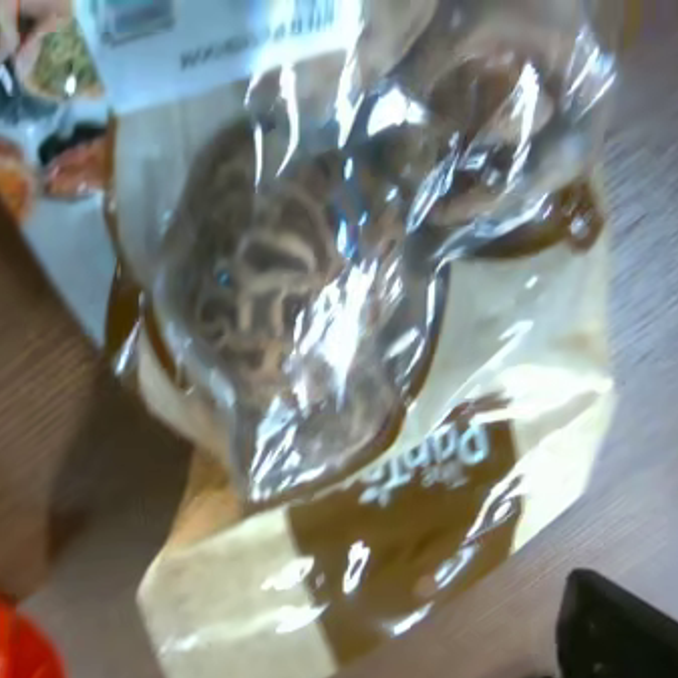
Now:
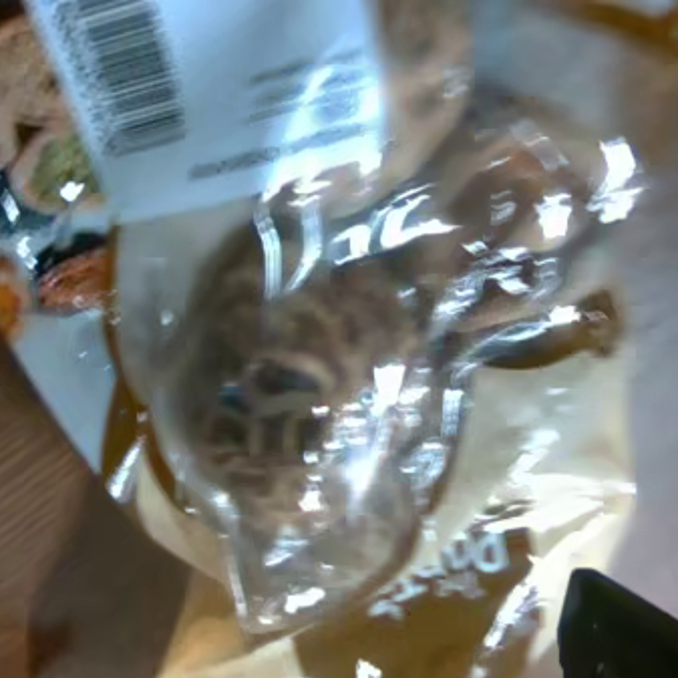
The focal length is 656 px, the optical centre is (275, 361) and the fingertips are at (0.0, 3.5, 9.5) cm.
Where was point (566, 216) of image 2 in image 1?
[537, 105]
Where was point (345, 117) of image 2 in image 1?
[321, 5]
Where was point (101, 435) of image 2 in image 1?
[105, 316]
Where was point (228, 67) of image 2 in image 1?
out of view
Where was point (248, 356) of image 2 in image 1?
[239, 238]
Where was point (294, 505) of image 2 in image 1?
[283, 380]
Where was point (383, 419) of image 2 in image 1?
[364, 299]
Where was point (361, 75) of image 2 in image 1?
out of view
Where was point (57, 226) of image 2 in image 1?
[59, 116]
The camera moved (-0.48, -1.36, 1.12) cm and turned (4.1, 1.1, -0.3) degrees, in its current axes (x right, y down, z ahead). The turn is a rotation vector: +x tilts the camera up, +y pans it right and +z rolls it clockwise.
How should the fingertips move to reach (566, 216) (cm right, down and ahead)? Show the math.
In image 1: (537, 105)
Lens distortion: small
Without the rotation = (537, 105) rotated by (-4.1, -1.1, 0.3) degrees = (517, 161)
Shift in y = 161 - 216 = -55 px
Pixels from centre = 161 - 361 = -200 px
Depth = (focal length × move down - pixels from centre × move ahead) / shift = (656 × (-1.36) - (-200) × 1.12) / (-55) = (-892.16 - (-224)) / (-55) = -668.16 / (-55) = 12.1 cm
Right of the camera = (x - centre x) × depth / focal length = (566 - 275) × 12.1 / 656 = 5.4 cm
Down from the camera = (y - centre y) × depth / focal length = (216 - 361) × 12.1 / 656 = -2.7 cm
Offset = (right, down, depth) - fingertips = (5.4, -2.7, 12.1) - (0.0, 3.5, 9.5) = (5.4, -6.2, 2.6) cm
Would the fingertips close on that exact spot? no
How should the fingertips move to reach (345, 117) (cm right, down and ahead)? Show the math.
In image 1: (321, 5)
Lens distortion: small
Without the rotation = (321, 5) rotated by (-4.1, -1.1, 0.3) degrees = (309, 64)
Shift in y = 64 - 117 = -53 px
Pixels from centre = 64 - 361 = -297 px
Depth = (focal length × move down - pixels from centre × move ahead) / shift = (656 × (-1.36) - (-297) × 1.12) / (-53) = (-892.16 - (-332.64)) / (-53) = -559.52 / (-53) = 10.6 cm
Right of the camera = (x - centre x) × depth / focal length = (345 - 275) × 10.6 / 656 = 1.1 cm
Down from the camera = (y - centre y) × depth / focal length = (117 - 361) × 10.6 / 656 = -3.9 cm
Offset = (right, down, depth) - fingertips = (1.1, -3.9, 10.6) - (0.0, 3.5, 9.5) = (1.1, -7.4, 1.1) cm
Would the fingertips close on that exact spot? no
